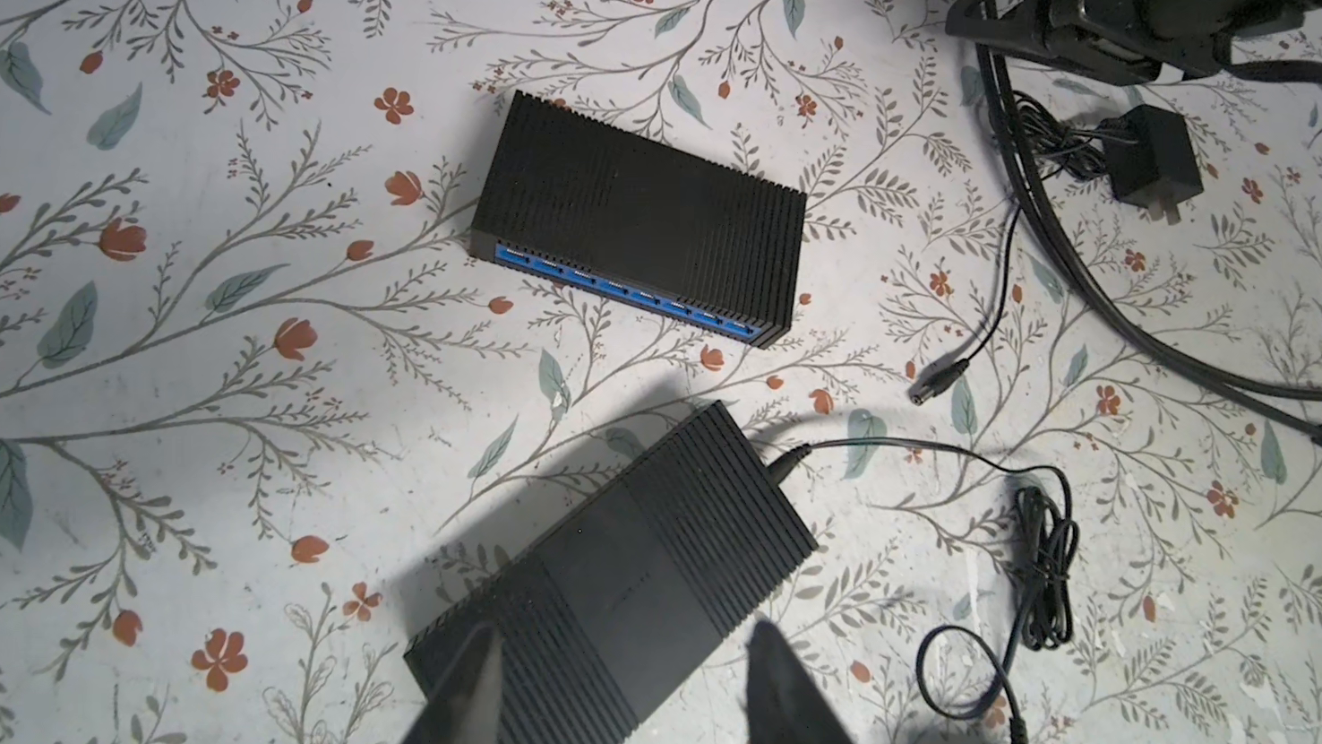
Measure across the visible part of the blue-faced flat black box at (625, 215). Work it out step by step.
Actual span ≈ 13.9 cm
Opposite edges: (488, 171), (798, 272)
Span in the image = √((798 - 488)² + (272 - 171)²) = 326 px
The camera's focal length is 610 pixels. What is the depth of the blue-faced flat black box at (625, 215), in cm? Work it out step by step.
Depth = focal length × actual span / span in the image = 610 × 13.9 / 326 = 26.0 cm
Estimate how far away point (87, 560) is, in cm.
20.3
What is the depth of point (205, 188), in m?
0.25
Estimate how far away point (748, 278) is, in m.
0.26
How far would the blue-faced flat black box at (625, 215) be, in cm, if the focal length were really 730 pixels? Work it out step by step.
Depth = focal length × actual span / span in the image = 730 × 13.9 / 326 = 31.1 cm
